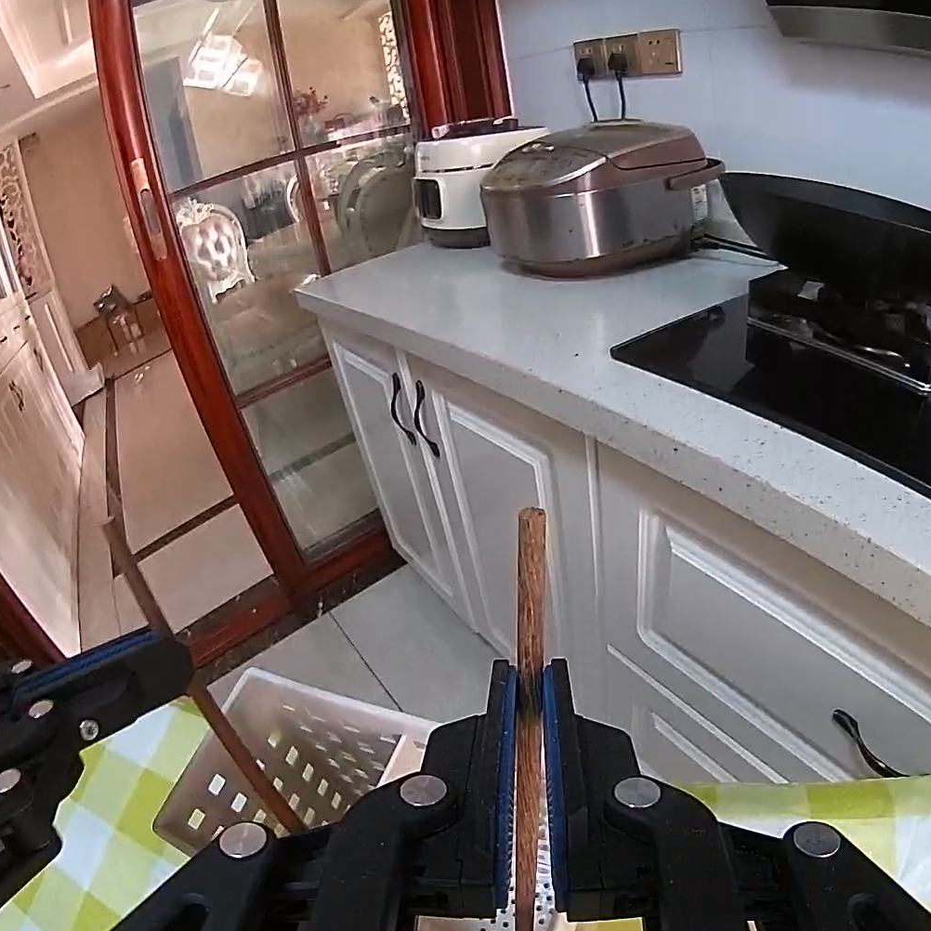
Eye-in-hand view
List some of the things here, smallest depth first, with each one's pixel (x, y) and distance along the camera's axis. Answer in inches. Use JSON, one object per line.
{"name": "silver rice cooker", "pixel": [604, 197], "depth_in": 25.4}
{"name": "white kitchen appliance", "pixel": [452, 165], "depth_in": 33.9}
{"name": "white ornate chair", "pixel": [214, 240], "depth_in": 37.0}

